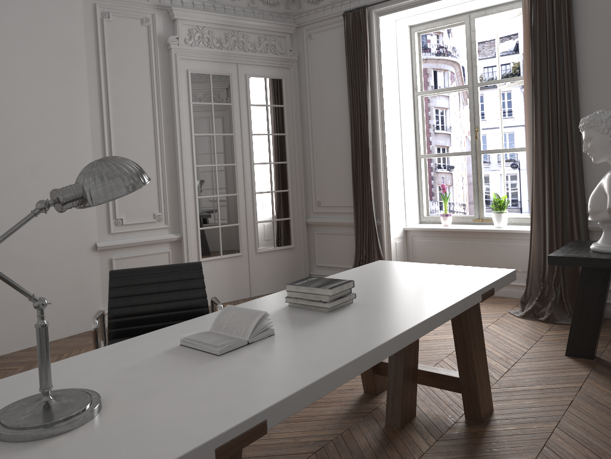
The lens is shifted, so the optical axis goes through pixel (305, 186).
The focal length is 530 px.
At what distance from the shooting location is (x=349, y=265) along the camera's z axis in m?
6.11

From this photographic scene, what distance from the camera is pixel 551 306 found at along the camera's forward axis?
446 cm

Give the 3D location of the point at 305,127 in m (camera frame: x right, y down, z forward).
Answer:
(0.00, -0.72, 6.42)

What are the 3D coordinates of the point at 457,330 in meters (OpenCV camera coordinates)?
(0.78, 0.74, 2.72)

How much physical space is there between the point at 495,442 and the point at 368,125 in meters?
3.70

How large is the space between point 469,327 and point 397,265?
0.73 meters

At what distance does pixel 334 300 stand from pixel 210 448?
1.16 meters

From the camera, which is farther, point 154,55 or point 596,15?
point 154,55

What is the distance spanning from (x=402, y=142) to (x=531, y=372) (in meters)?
3.12

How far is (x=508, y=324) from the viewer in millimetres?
4445

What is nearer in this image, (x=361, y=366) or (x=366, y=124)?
(x=361, y=366)

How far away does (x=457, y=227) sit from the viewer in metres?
5.68

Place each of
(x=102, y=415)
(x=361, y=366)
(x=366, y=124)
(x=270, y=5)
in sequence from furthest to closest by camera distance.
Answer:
(x=270, y=5), (x=366, y=124), (x=361, y=366), (x=102, y=415)

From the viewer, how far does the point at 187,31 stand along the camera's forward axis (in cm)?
554

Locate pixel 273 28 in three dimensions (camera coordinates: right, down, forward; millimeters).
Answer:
(-371, -1835, 6126)

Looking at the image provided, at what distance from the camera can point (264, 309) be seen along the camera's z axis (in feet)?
7.94

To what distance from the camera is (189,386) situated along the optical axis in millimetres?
1572

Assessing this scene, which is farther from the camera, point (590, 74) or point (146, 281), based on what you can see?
point (590, 74)

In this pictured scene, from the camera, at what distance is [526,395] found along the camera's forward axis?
308 cm

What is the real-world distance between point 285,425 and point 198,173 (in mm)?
3261

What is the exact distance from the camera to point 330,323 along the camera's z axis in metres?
2.15

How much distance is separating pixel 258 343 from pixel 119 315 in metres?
1.04

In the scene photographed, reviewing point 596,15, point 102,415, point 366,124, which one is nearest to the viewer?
point 102,415
